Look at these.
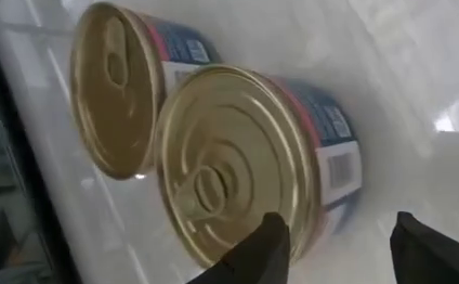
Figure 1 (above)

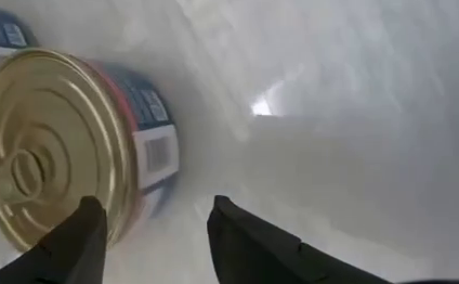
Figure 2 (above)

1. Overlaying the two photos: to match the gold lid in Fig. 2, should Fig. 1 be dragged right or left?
left
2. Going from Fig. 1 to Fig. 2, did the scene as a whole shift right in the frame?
no
